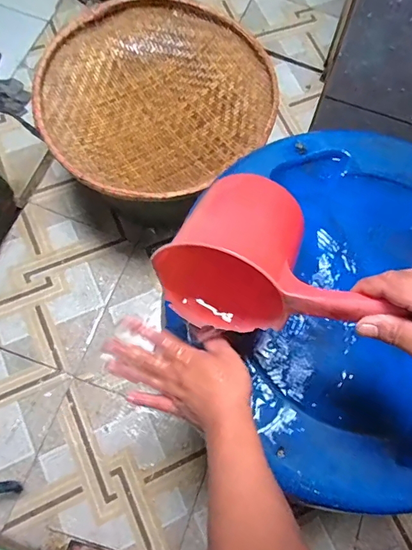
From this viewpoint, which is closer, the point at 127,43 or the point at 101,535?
the point at 101,535

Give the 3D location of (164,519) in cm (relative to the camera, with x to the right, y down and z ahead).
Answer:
(-9.9, 59.1, 99.0)

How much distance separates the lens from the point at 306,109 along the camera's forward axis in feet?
4.526

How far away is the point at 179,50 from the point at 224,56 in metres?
0.127

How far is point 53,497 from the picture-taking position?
995 millimetres

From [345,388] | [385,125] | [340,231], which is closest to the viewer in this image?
[345,388]

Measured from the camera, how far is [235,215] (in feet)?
1.291

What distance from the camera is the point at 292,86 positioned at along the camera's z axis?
1419 mm

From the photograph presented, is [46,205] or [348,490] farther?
[46,205]

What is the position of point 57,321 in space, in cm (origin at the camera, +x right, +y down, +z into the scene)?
(-40.1, 12.7, 114.3)

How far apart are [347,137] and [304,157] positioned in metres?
0.076

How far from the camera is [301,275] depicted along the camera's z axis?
1.907ft

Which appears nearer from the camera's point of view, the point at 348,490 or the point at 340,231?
the point at 348,490

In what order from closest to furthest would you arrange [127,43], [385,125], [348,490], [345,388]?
1. [348,490]
2. [345,388]
3. [385,125]
4. [127,43]

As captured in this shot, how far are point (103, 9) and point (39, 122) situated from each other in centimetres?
36.1

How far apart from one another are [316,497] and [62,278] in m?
0.911

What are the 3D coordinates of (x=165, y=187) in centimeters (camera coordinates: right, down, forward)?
(-9.3, -20.0, 98.0)

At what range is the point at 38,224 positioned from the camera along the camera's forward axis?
122.9cm

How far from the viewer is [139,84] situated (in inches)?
43.18

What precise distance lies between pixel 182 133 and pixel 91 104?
0.765ft

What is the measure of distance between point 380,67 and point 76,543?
1179 mm

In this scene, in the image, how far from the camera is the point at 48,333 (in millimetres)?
1132

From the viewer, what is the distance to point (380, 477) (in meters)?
0.482
